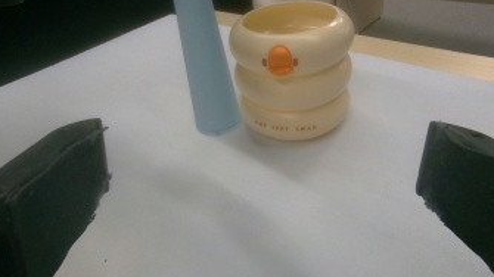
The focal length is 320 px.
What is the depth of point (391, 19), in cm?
211.0
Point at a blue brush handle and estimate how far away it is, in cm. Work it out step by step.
Pixel: (213, 95)
Endpoints: (183, 51), (222, 42)
Size in pixels = √((222 − 183)² + (51 − 42)²) = 40 px
Physical size ≈ 2.4 cm
Distance = focal length × physical size / size in pixels = 320 × 2.4 / 40 = 19.2 cm
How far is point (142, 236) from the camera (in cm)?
22.9
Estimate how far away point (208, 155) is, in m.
0.290
